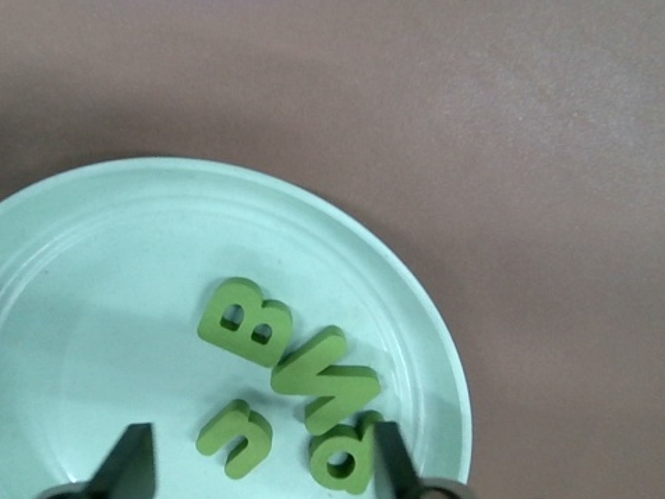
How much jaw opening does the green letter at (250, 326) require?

Around 0.030 metres across.

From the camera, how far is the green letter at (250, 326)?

Depth: 0.189 metres.

